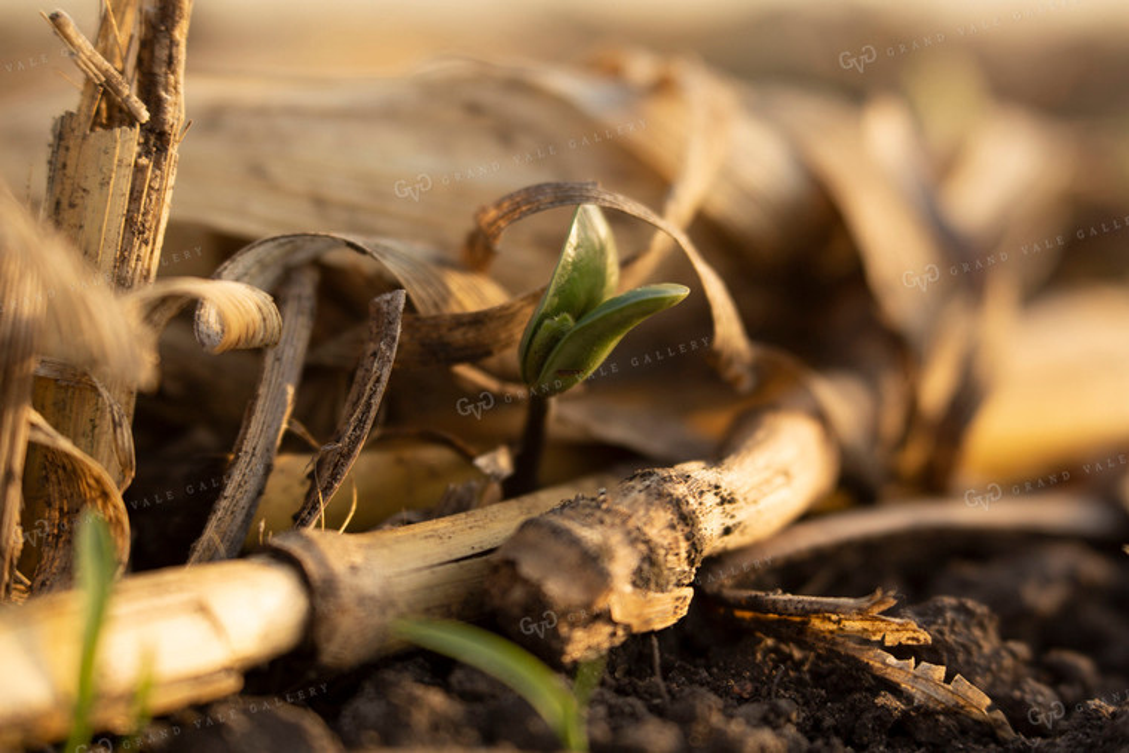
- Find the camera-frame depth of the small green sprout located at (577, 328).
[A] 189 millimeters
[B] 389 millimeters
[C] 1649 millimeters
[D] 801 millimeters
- A
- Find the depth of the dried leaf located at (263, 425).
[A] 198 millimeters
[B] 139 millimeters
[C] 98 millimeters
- A
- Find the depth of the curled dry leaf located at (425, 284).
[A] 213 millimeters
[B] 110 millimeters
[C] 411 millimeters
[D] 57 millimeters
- A
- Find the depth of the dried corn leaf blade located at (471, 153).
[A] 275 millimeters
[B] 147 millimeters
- A
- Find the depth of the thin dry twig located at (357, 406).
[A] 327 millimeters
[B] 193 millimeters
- B
